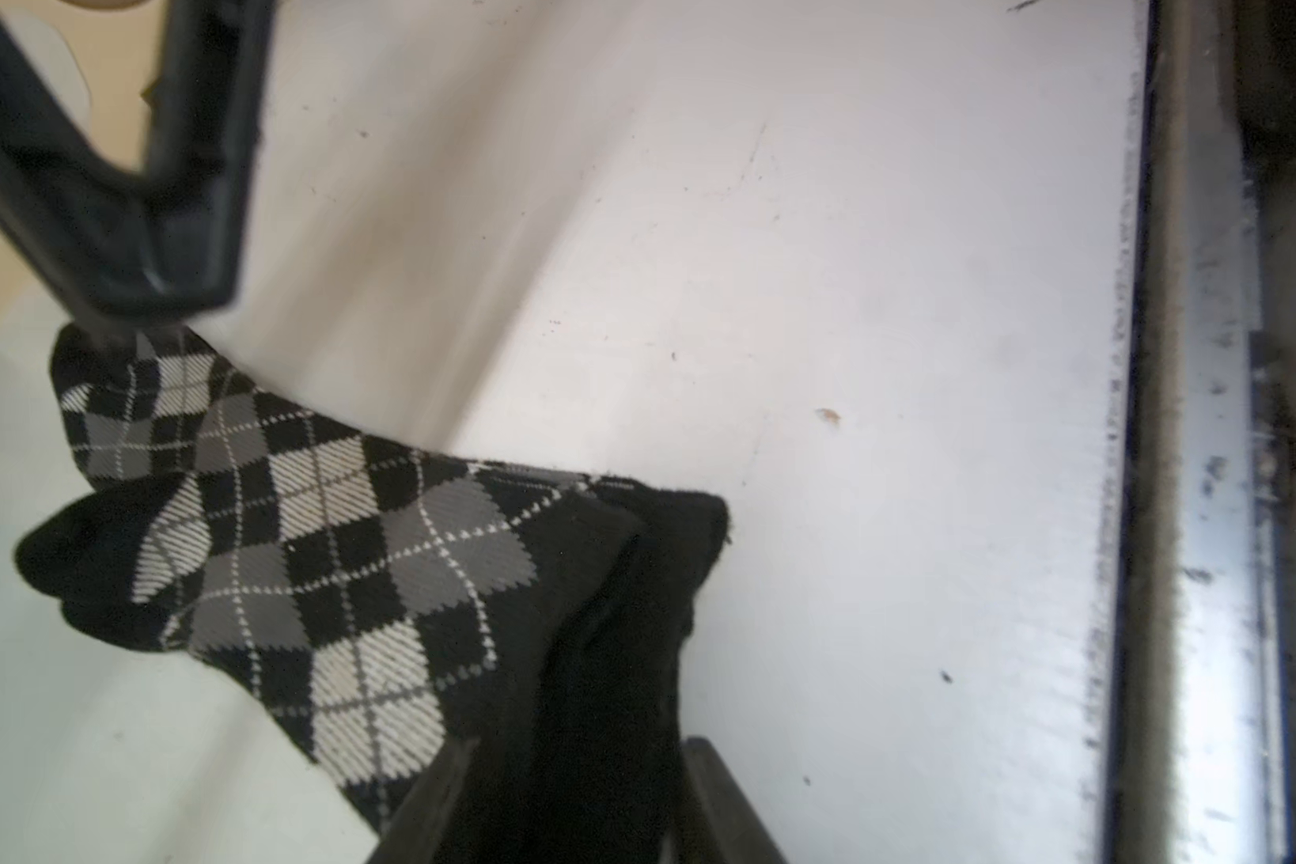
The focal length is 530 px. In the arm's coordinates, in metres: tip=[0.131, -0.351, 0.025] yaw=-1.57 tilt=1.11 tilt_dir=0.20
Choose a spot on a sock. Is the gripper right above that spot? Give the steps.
Sock: at (267, 528)
Where the gripper would land: (586, 778)
Offset right in the image ~ -0.103 m
Offset up in the image ~ 0.068 m
Image right, in the arm's axes = (cos(yaw), sin(yaw)) = (cos(-1.57), sin(-1.57)) = (0.001, -1.000)
Image up, in the arm's axes = (-sin(yaw), cos(yaw)) = (1.000, 0.001)
Move = offset right * image right + offset up * image up = -0.103 * (0.001, -1.000) + 0.068 * (1.000, 0.001) = (0.068, 0.103) m
Goal = tip + move = (0.131, -0.351) + (0.068, 0.103) = (0.199, -0.248) m
Distance to move = sqrt(0.068**2 + 0.103**2) = 0.123 m
Lined up (within 0.02 m)? 0.123 >= 0.02, so no
